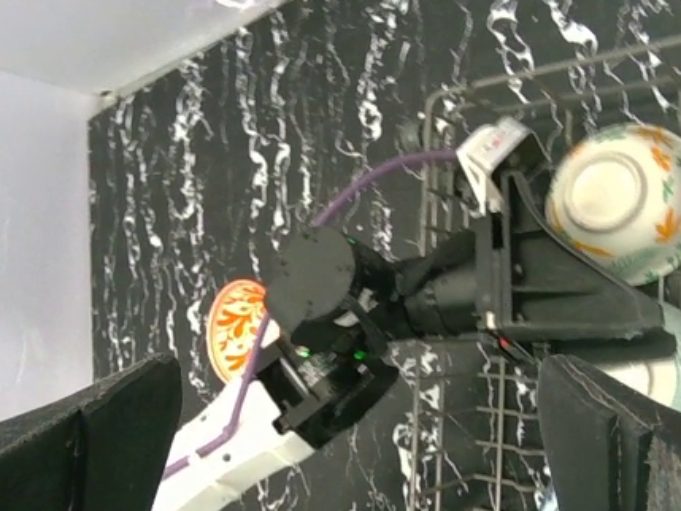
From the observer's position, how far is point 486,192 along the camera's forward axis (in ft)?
1.328

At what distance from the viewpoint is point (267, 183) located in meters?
0.739

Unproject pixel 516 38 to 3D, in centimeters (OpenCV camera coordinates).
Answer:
(15.3, -18.7, 54.1)

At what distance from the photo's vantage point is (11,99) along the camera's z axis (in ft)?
3.158

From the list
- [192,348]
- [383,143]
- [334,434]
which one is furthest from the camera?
[192,348]

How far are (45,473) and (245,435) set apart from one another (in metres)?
0.343

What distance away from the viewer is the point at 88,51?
90.6 cm

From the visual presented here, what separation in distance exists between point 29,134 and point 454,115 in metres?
0.695

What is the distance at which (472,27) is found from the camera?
57.2 centimetres

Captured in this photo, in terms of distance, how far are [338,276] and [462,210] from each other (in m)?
0.236

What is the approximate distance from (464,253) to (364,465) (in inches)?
11.90

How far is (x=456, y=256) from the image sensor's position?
394 mm

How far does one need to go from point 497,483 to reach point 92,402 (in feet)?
1.517

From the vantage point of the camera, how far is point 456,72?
580 millimetres

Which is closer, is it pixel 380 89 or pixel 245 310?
pixel 380 89

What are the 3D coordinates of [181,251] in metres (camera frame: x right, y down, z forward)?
(-0.206, -0.004, 0.839)

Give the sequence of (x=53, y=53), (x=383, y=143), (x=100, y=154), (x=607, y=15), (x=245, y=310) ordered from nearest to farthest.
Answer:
1. (x=607, y=15)
2. (x=383, y=143)
3. (x=245, y=310)
4. (x=53, y=53)
5. (x=100, y=154)

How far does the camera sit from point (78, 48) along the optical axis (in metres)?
0.896

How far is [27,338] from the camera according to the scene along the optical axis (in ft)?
3.091

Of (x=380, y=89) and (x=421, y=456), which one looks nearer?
(x=421, y=456)

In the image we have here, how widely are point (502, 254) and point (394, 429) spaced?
285 mm

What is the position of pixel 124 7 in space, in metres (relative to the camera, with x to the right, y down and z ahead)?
(-0.260, -0.300, 0.797)

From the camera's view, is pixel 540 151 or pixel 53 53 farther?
pixel 53 53
